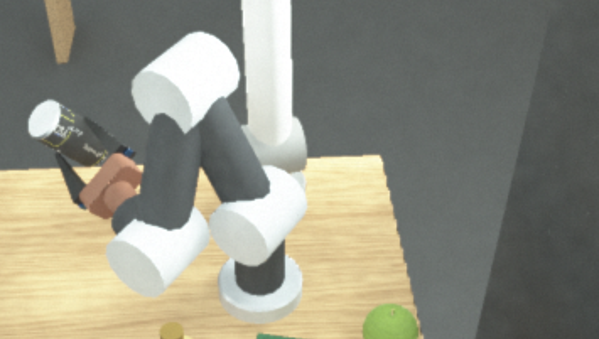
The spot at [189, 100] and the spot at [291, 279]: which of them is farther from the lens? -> the spot at [291, 279]
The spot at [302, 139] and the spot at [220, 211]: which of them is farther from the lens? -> the spot at [302, 139]
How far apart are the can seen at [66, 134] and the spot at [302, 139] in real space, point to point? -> 37 cm
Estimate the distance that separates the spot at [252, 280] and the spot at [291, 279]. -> 7 cm
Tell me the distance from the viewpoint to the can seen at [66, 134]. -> 133 cm
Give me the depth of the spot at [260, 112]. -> 137 cm
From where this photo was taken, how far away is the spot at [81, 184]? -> 131 cm
